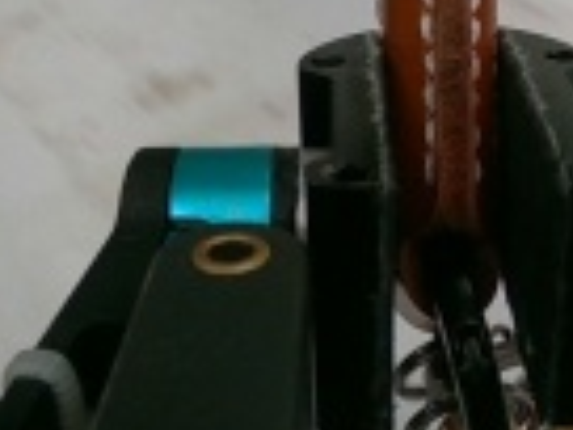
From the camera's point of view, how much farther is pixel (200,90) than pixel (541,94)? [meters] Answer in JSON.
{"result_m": 0.155}
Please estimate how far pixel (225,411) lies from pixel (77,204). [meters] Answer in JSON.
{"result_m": 0.183}
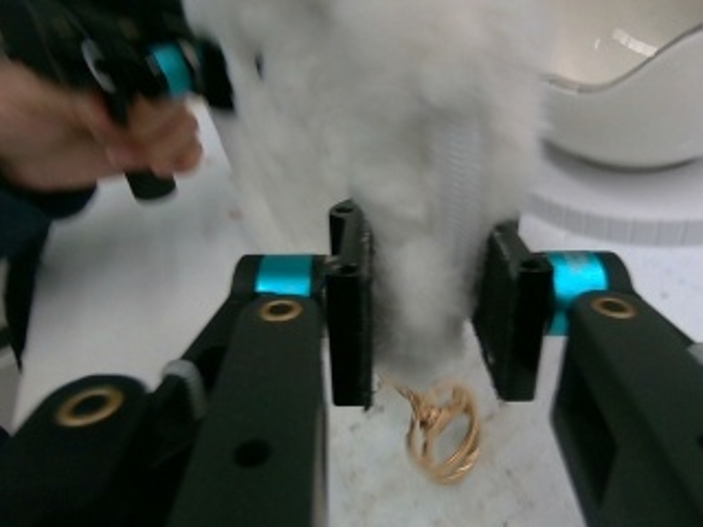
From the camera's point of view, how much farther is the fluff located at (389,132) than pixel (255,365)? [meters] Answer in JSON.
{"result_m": 0.035}
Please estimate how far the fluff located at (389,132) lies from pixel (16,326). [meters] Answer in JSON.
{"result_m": 0.333}
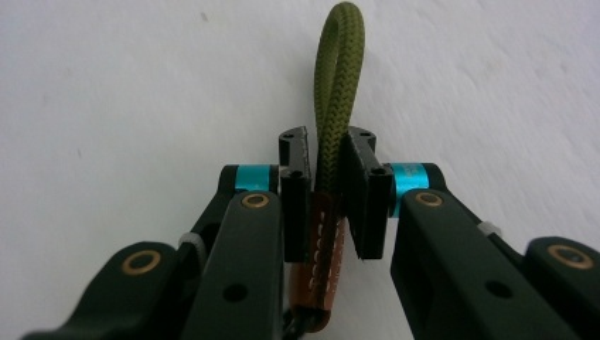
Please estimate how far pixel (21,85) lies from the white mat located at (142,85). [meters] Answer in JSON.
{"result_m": 0.052}
